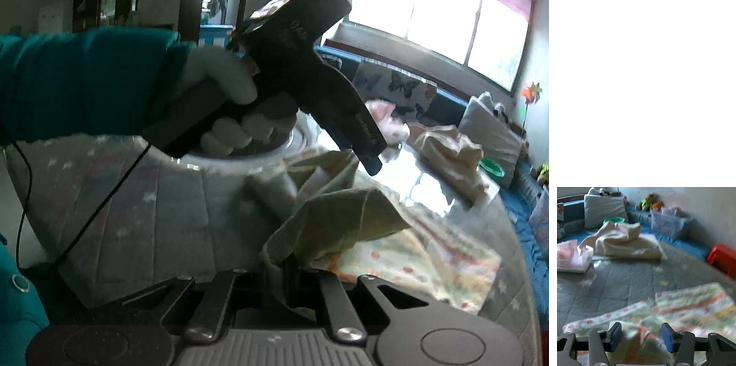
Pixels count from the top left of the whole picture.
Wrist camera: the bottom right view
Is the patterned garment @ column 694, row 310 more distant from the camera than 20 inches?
no
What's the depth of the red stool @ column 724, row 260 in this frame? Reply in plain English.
Estimated at 43.2 inches.
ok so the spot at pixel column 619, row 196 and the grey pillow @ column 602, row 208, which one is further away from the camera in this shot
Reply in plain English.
The spot at pixel column 619, row 196 is further.
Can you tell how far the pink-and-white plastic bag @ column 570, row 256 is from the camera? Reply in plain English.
That's 12.3 inches.
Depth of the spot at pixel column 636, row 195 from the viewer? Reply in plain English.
Estimated at 75.0 inches.
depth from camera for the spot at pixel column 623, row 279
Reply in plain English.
Roughly 13.0 inches from the viewpoint.
